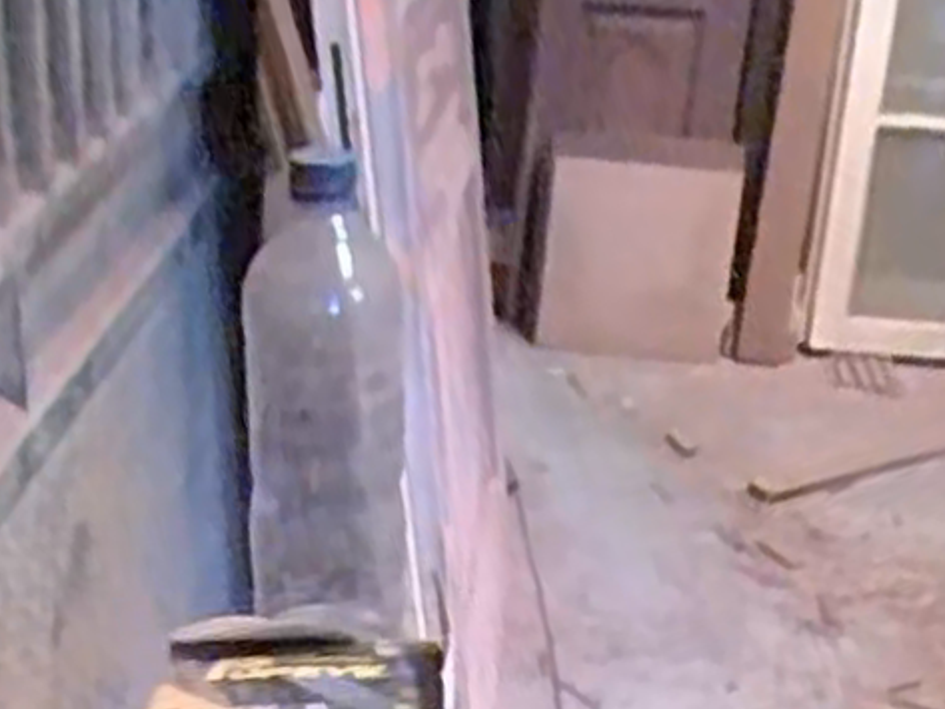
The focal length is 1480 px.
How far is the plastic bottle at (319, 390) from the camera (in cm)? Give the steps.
Edge pixels: (316, 145), (344, 614)
Real size ≈ 24.3 cm
Size in the image = √((344 − 316)² + (614 − 145)²) = 470 px
Depth = focal length × real size / size in the image = 1480 × 24.3 / 470 = 76.5 cm
